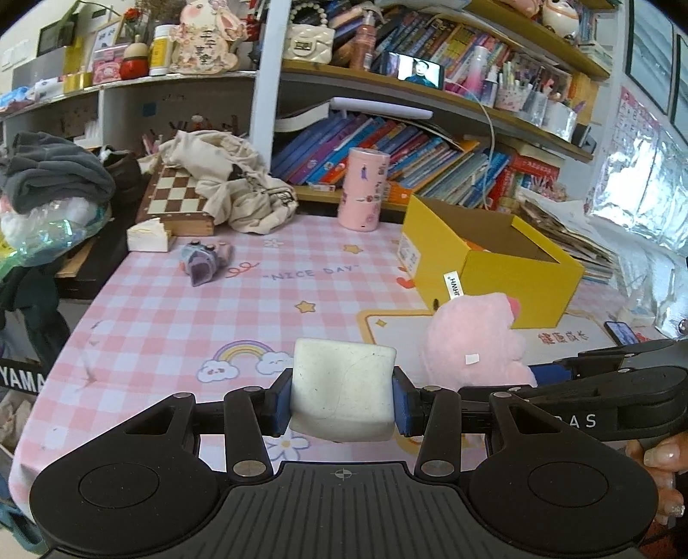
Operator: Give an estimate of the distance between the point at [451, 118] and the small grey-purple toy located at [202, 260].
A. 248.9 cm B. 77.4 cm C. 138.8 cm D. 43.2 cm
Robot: B. 77.4 cm
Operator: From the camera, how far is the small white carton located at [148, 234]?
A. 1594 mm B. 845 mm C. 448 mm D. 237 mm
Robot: C. 448 mm
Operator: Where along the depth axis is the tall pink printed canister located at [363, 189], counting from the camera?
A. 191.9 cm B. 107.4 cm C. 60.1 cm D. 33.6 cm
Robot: C. 60.1 cm
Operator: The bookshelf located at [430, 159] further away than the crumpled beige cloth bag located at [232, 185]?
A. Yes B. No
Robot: A. Yes
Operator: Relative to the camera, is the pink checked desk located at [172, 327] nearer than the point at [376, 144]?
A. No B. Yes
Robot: B. Yes
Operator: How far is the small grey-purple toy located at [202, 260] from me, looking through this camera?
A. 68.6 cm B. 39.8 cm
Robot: B. 39.8 cm
